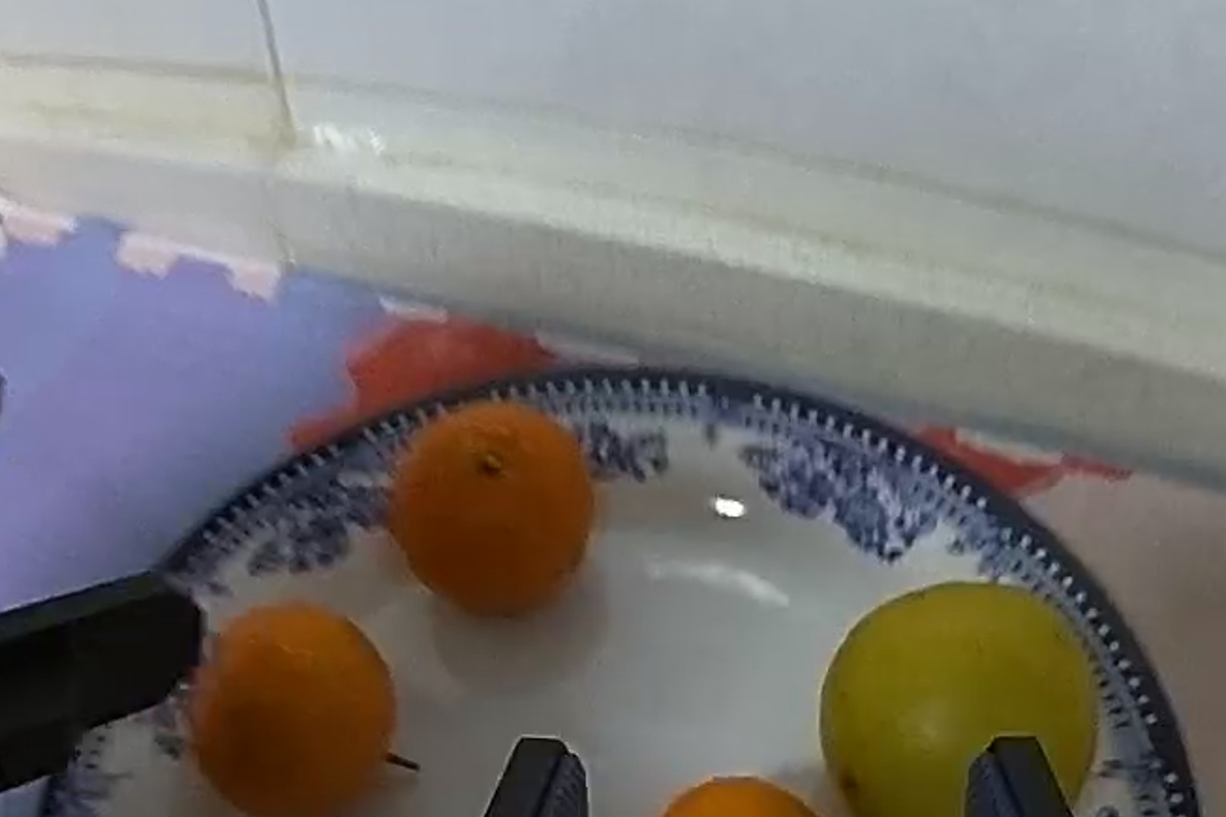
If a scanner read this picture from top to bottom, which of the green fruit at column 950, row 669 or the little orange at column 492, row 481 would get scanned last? The green fruit.
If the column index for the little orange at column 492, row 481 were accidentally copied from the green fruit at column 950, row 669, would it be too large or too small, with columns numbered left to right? Too large.
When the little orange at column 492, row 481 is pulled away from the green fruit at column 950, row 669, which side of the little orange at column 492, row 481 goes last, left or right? Right.
